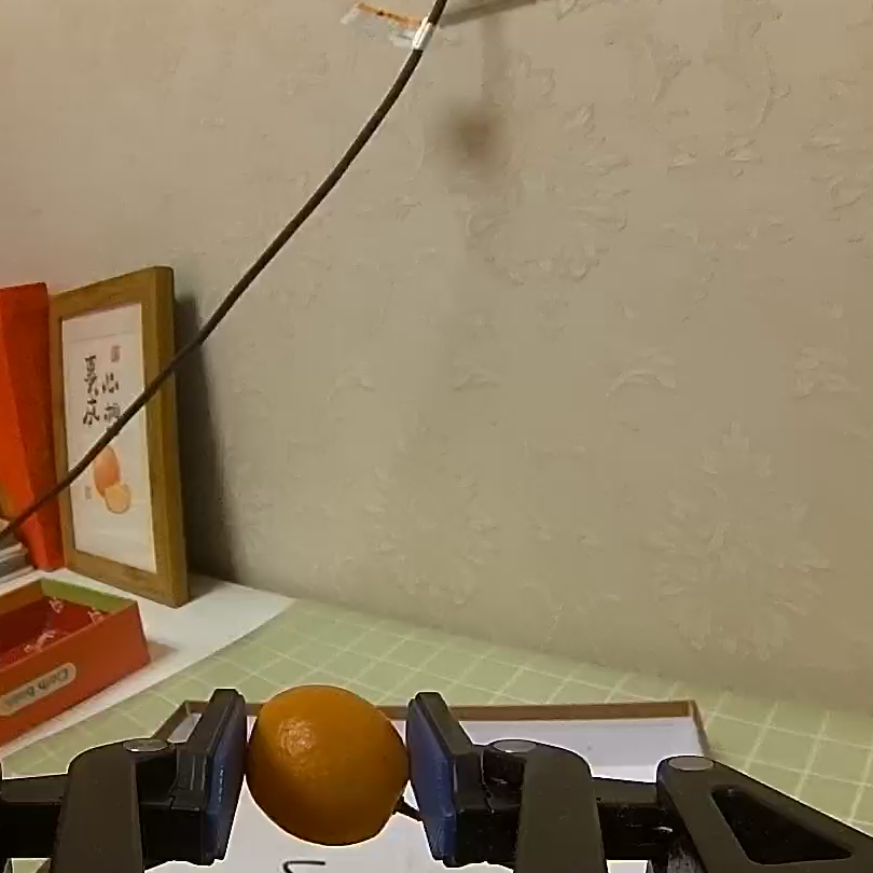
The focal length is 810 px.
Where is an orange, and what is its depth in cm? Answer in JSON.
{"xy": [326, 762], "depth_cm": 12.5}
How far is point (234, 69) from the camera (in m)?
0.660
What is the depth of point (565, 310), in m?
0.532
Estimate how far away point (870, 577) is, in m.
0.429
